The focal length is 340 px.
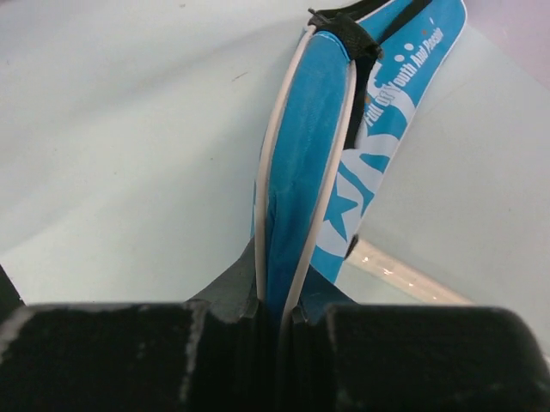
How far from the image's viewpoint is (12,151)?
13.15 inches

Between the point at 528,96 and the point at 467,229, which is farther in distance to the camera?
the point at 528,96

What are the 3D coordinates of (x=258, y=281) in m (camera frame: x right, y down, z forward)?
(-0.006, 0.021, 0.097)

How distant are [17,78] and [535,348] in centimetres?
48.3

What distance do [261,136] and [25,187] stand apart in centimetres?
24.2

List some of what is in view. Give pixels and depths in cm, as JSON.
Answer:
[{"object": "white handle", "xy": [404, 275], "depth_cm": 33.0}]

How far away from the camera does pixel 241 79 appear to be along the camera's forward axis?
1.347ft

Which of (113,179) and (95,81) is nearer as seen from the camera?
(113,179)

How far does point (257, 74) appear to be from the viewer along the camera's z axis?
41.7 cm

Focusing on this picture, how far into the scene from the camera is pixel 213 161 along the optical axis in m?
0.364

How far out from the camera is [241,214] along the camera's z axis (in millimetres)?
346

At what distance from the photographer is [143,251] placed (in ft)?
1.039

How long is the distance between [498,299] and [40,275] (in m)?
0.452

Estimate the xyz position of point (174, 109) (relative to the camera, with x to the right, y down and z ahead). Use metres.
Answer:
(-0.118, -0.113, 0.381)

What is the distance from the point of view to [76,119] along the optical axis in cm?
35.8

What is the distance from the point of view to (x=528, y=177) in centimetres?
42.8

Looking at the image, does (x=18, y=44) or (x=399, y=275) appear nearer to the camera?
(x=399, y=275)

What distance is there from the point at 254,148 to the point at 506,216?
1.021ft
